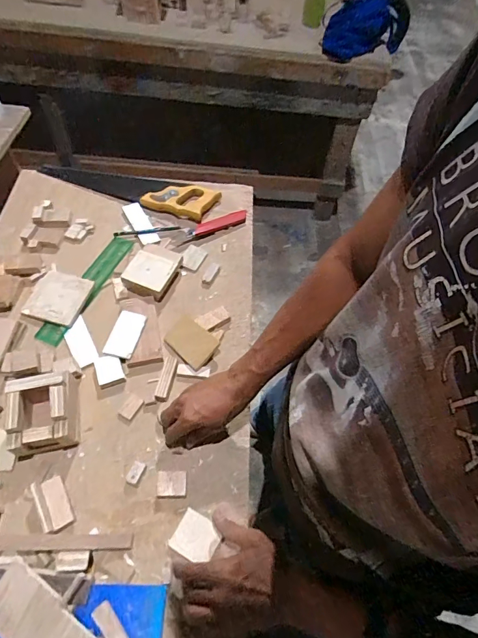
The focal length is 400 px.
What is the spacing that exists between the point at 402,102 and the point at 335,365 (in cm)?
261.8

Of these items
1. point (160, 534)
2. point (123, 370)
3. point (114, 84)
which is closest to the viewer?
point (160, 534)

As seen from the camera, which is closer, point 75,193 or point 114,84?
point 75,193

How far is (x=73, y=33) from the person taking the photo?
1.383m

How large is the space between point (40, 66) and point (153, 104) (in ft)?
1.344

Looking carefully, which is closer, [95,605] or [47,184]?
[95,605]

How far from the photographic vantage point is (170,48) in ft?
4.569

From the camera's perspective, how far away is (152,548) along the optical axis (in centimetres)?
53.6

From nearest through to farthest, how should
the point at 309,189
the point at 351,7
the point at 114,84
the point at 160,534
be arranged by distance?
1. the point at 160,534
2. the point at 351,7
3. the point at 114,84
4. the point at 309,189

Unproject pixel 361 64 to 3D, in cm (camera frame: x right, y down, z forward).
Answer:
(42.6, -88.2, 135.6)

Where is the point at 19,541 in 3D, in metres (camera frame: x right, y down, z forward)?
(-0.270, 0.275, 0.502)

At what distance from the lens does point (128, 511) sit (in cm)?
55.9

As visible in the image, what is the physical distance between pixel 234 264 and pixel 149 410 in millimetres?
329

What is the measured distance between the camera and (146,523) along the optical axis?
1.813 feet

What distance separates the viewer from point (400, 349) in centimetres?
28.9

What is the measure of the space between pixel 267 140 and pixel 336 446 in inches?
59.87

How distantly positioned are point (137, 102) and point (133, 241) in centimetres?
101.8

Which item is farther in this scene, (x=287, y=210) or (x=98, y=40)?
(x=287, y=210)

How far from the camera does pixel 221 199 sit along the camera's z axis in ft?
2.871

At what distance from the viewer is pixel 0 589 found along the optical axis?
0.473 meters

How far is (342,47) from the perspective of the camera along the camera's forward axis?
1320 millimetres

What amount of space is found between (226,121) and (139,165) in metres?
0.466

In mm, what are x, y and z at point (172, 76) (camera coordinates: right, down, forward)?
(-241, -874, 1424)
